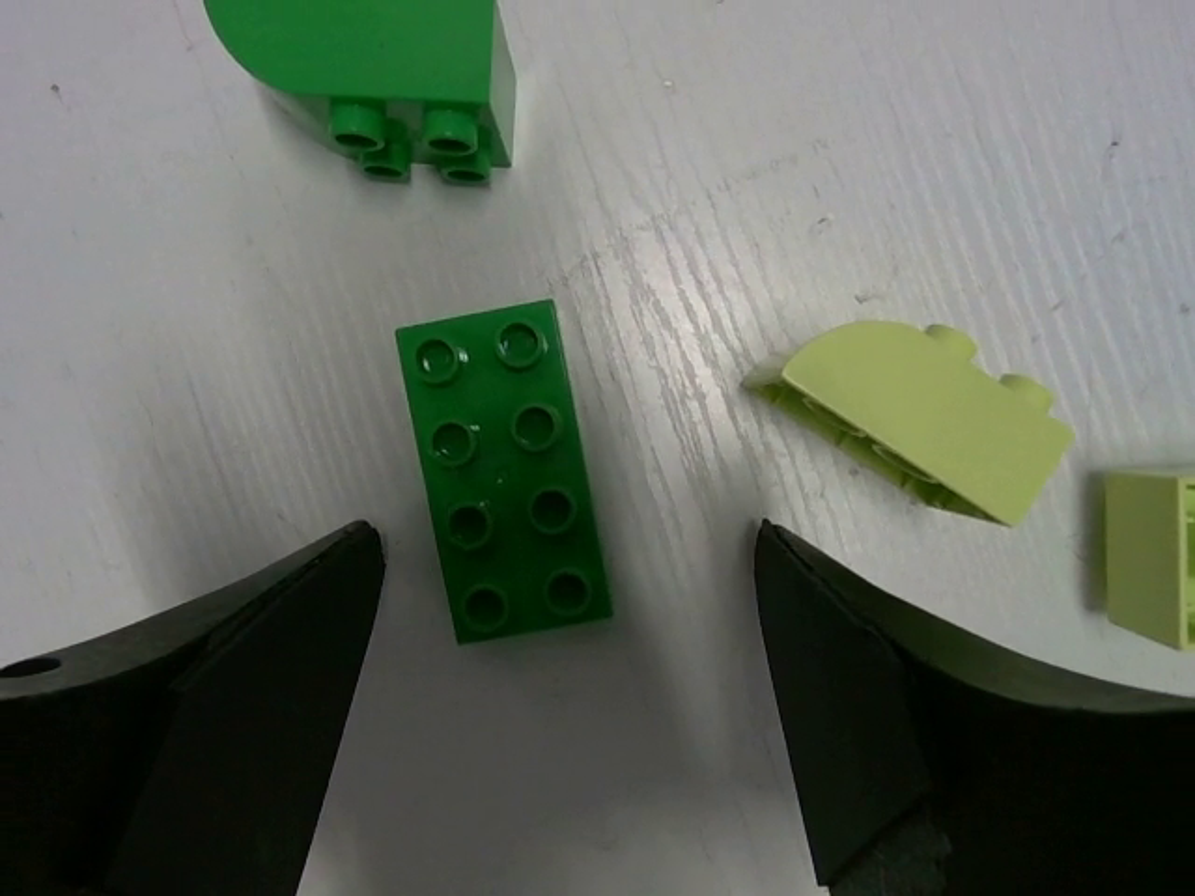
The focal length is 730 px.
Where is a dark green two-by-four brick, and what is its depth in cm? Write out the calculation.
Pixel: (505, 471)
Opposite edges: (473, 313), (535, 632)
Span in pixels = √((535 − 473)² + (632 − 313)²) = 325 px
Real span ≈ 6.3 cm
Distance from the camera = focal length × real span ÷ span in pixels = 730 × 6.3 ÷ 325 = 14.2 cm
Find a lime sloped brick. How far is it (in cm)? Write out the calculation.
Pixel: (925, 420)
Opposite edges: (816, 336), (1045, 482)
Span in pixels = √((1045 − 816)² + (482 − 336)²) = 272 px
Real span ≈ 4.5 cm
Distance from the camera = focal length × real span ÷ span in pixels = 730 × 4.5 ÷ 272 = 12.1 cm
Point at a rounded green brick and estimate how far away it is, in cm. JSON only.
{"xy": [365, 66], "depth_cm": 11.5}
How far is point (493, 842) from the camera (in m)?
0.154
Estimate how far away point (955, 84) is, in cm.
14.6
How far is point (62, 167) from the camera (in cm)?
14.6
